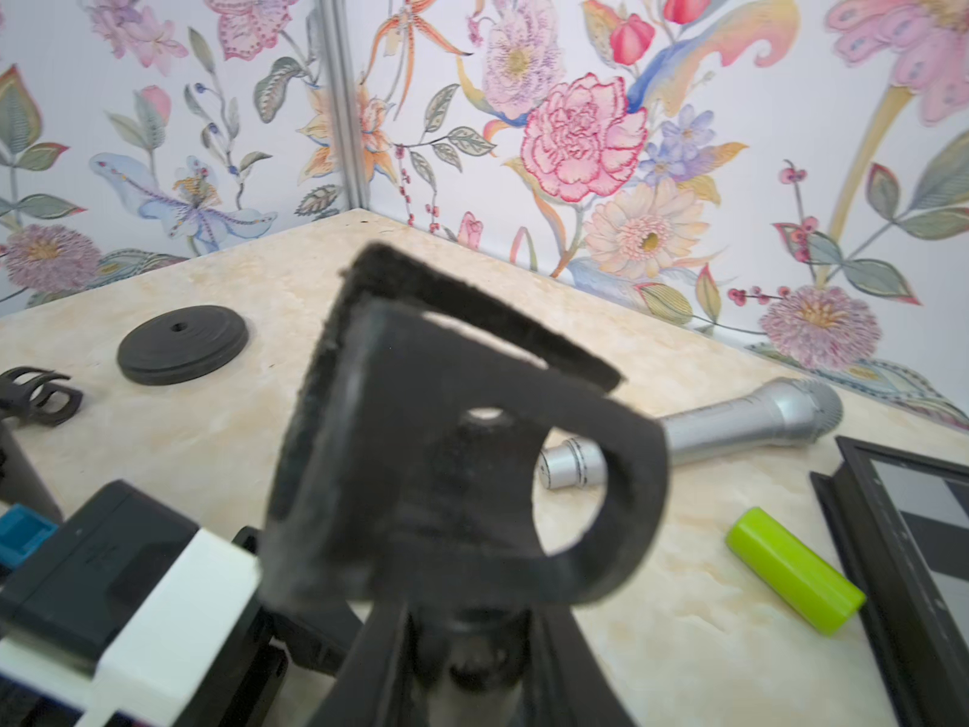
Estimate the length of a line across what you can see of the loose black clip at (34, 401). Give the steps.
True size ≈ 4.3 cm
Edges: (31, 423), (40, 369)
Apparent size = √((40 − 31)² + (423 − 369)²) = 55 px
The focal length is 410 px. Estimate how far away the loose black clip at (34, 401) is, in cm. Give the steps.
Depth = focal length × true size / apparent size = 410 × 4.3 / 55 = 32.1 cm
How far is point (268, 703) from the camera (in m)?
0.16
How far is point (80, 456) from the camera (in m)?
0.31
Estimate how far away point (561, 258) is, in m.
0.57
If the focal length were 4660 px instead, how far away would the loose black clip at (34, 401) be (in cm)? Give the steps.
Depth = focal length × true size / apparent size = 4660 × 4.3 / 55 = 364.3 cm
